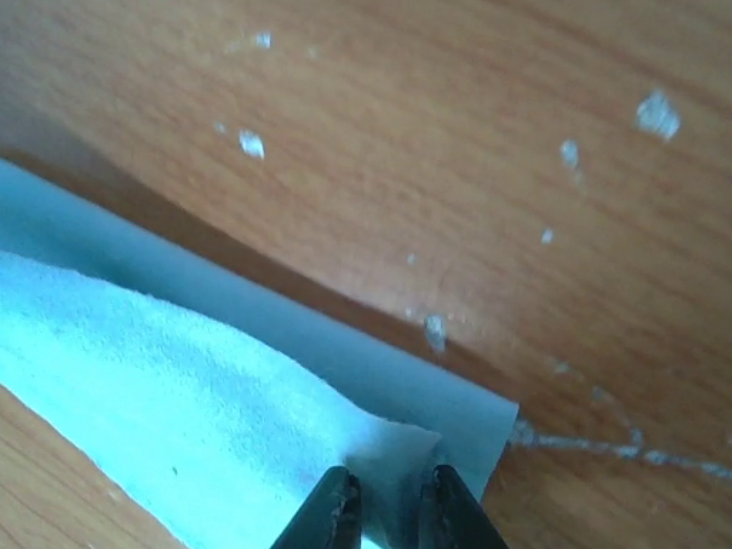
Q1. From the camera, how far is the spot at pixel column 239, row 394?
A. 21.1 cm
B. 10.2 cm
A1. B.

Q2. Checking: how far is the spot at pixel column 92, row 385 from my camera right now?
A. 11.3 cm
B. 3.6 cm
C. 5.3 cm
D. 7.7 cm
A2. A.

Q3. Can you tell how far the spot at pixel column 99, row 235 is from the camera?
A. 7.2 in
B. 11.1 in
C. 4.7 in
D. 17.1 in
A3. C.

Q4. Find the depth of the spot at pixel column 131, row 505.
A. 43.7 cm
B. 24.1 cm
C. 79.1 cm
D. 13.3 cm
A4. D.

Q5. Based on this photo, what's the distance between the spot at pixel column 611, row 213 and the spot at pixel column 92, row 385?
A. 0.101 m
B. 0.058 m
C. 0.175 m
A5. A.

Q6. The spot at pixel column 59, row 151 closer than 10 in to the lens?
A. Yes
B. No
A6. A.

